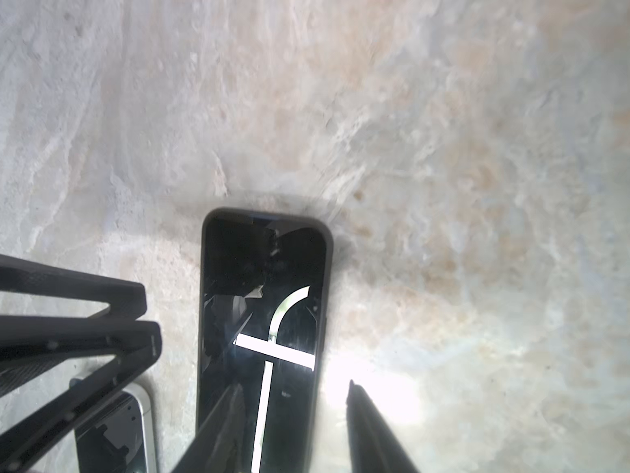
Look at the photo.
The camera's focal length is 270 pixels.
Operator: Is the phone seen at [265, 253] on the left or right of the gripper as seen in the photo?
Robot: Left
Operator: How deep is the phone seen at [265, 253] relative to the fingertips, in the gripper's pointing direction? Roughly is fine.
Robot: 7 centimetres
